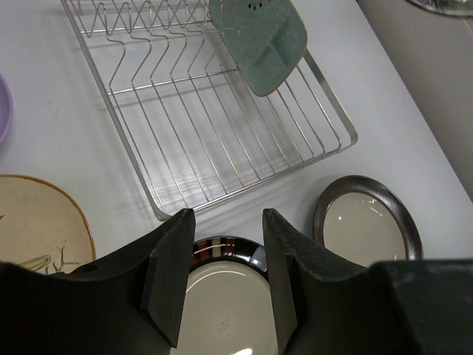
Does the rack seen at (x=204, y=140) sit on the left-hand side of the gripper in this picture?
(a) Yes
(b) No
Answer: a
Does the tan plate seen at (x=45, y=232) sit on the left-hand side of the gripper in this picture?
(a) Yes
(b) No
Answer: a
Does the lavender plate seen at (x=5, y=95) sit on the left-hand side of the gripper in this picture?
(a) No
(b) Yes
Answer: b
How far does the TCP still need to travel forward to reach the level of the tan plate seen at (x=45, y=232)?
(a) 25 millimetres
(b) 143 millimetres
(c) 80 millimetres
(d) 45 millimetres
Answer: c
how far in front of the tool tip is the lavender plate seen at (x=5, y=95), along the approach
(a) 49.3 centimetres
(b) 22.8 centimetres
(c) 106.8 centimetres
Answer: b
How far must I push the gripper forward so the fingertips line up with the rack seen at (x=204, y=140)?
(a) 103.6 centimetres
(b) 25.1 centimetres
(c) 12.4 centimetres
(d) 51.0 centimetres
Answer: b
